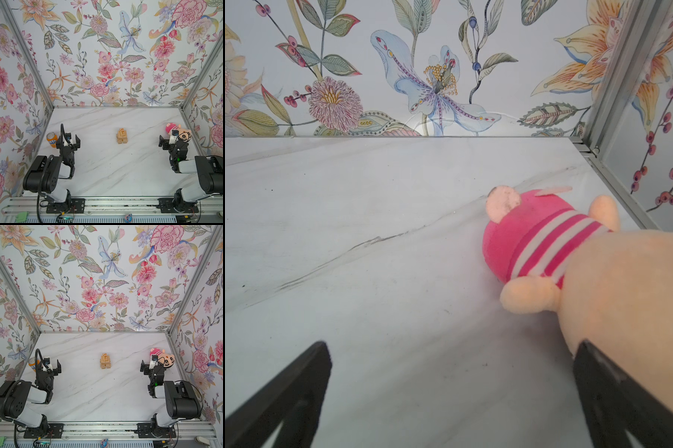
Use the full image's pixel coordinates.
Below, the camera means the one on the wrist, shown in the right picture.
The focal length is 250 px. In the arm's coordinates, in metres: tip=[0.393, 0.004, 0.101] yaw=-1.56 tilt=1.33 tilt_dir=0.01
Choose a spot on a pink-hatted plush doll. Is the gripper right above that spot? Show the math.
Pink-hatted plush doll: at (643, 310)
Spot straight below the gripper: (444, 421)
Error right in the picture ≈ 0.094 m
Error up in the picture ≈ 0.023 m
Picture right, in the arm's axes = (cos(yaw), sin(yaw)) = (cos(-1.56), sin(-1.56)) = (0.011, -1.000)
Picture up, in the arm's axes = (-sin(yaw), cos(yaw)) = (1.000, 0.011)
Move = error right × picture right + error up × picture up = 0.094 × (0.011, -1.000) + 0.023 × (1.000, 0.011) = (0.024, -0.094) m
Goal = tip + move = (0.393, 0.004) + (0.024, -0.094) = (0.417, -0.090) m
Distance to move = √(0.024² + (-0.094)²) = 0.097 m
Lined up (within 0.02 m)? 0.097 ≥ 0.02, so no
